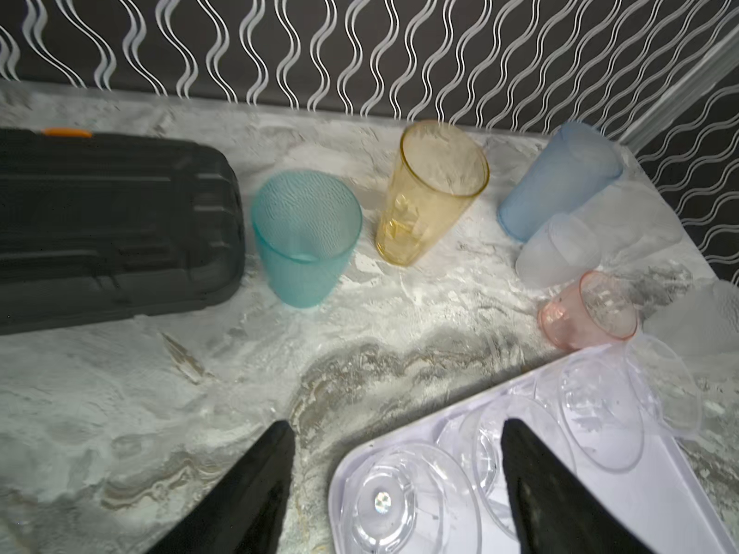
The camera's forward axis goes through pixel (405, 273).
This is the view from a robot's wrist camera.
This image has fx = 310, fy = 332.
Q: Camera-frame coordinates of the teal tumbler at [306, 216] (x forward, y right, z down), in cm?
A: (27.3, -8.2, -3.7)
